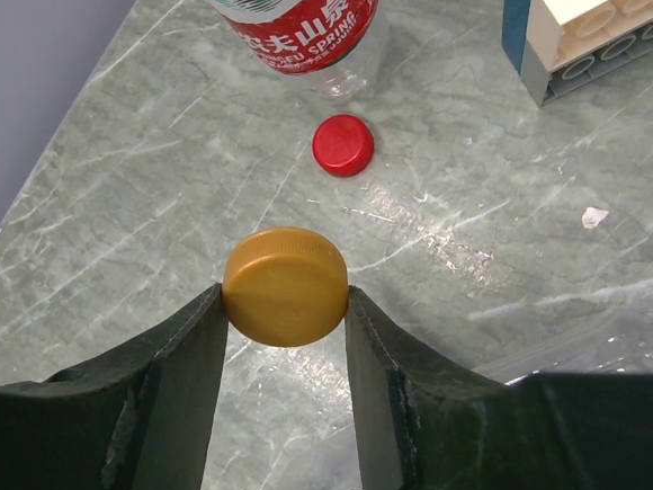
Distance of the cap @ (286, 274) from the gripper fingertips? 1.8 centimeters from the fingertips.
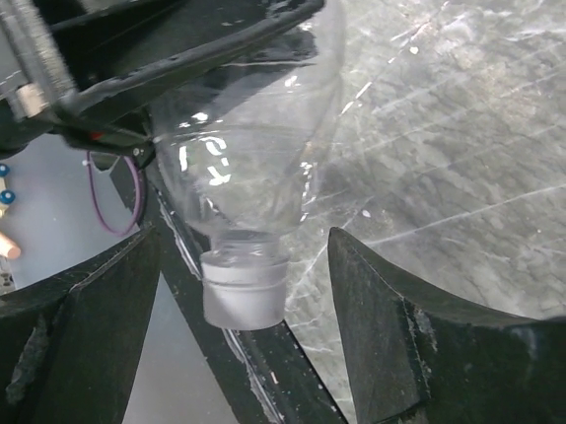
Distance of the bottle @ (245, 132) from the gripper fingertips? 4.0 centimeters from the fingertips.
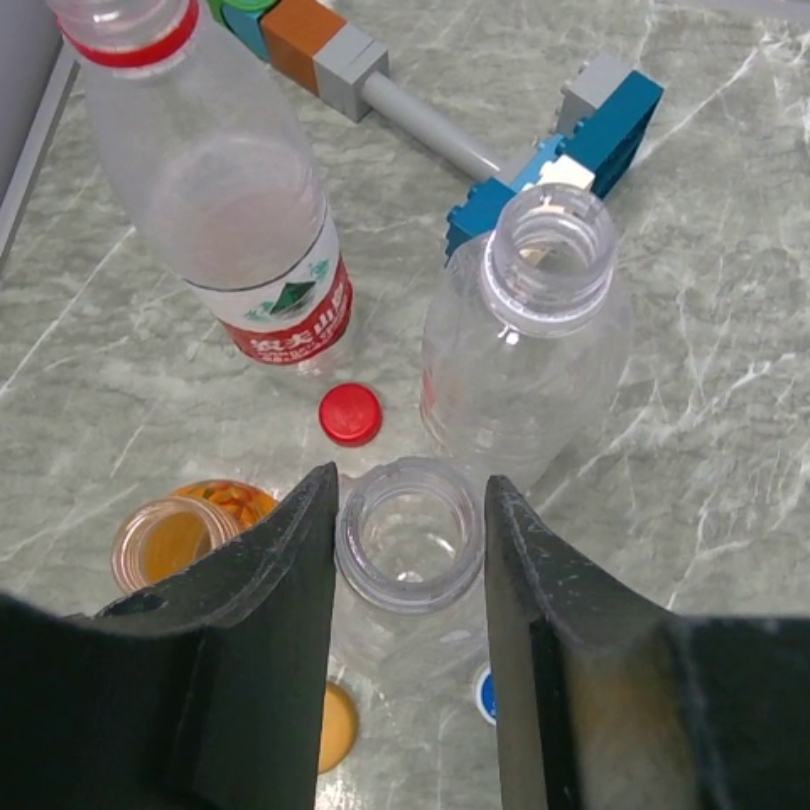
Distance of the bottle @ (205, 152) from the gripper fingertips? 11.0 centimeters from the fingertips.
